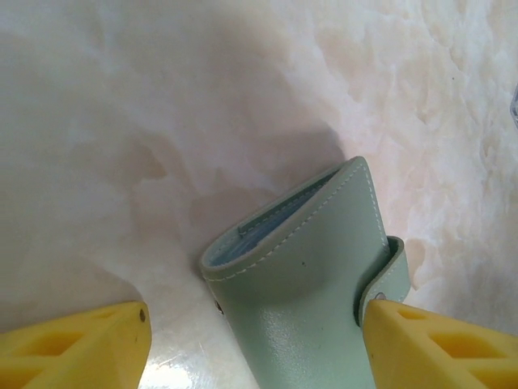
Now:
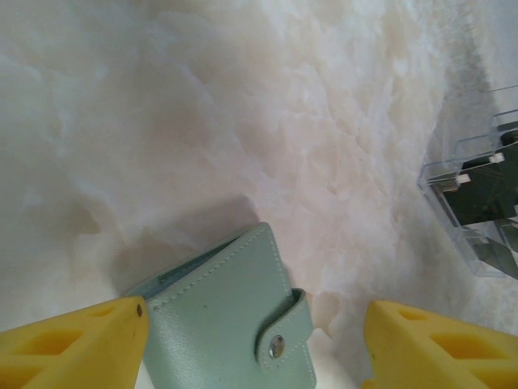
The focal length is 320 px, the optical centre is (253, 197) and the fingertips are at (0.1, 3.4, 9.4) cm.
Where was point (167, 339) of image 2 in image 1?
[261, 305]
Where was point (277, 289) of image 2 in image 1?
[374, 239]
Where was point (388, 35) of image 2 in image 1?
out of view
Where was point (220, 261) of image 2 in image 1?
[317, 206]
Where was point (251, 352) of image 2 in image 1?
[351, 313]
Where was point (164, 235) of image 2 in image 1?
[240, 177]
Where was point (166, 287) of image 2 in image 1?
[256, 241]
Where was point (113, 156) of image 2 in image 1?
[174, 73]
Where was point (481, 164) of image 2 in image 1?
out of view
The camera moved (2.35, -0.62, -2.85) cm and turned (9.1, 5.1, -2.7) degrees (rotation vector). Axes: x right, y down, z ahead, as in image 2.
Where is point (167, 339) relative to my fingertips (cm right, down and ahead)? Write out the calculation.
Match in image 1: (261, 305)
Lens distortion: small
Without the rotation = (261, 305) rotated by (-9.1, -5.1, 2.7) degrees = (225, 365)
Disparity in x = 225 - 167 = 58 px
Pixels from centre = 225 - 253 = -28 px
Depth = (focal length * move right - pixels from centre * move ahead) / disparity = (320 * 2.35 - (-28) * (-2.85)) / 58 = (752 - 79.8) / 58 = 672.2 / 58 = 11.6 cm
Right of the camera = (x - centre x) * depth / focal length = (167 - 253) * 11.6 / 320 = -3.1 cm
Down from the camera = (y - centre y) * depth / focal length = (339 - 197) * 11.6 / 320 = 5.1 cm
From the fingertips = (right, down, depth) - fingertips = (-3.1, 5.1, 11.6) - (0.1, 3.4, 9.4) = (-3.2, 1.7, 2.2) cm
If I closed now, would that point be between the fingertips? no
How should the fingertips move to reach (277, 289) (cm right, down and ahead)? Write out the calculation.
Match in image 1: (374, 239)
Lens distortion: small
Without the rotation = (374, 239) rotated by (-9.1, -5.1, 2.7) degrees = (343, 295)
Disparity in x = 343 - 277 = 66 px
Pixels from centre = 343 - 253 = 90 px
Depth = (focal length * move right - pixels from centre * move ahead) / disparity = (320 * 2.35 - 90 * (-2.85)) / 66 = (752 - (-256.5)) / 66 = 1008.5 / 66 = 15.3 cm
Right of the camera = (x - centre x) * depth / focal length = (277 - 253) * 15.3 / 320 = 1.1 cm
Down from the camera = (y - centre y) * depth / focal length = (289 - 197) * 15.3 / 320 = 4.4 cm
From the fingertips = (right, down, depth) - fingertips = (1.1, 4.4, 15.3) - (0.1, 3.4, 9.4) = (1.0, 1.0, 5.9) cm
If I closed now, would that point be between the fingertips? no
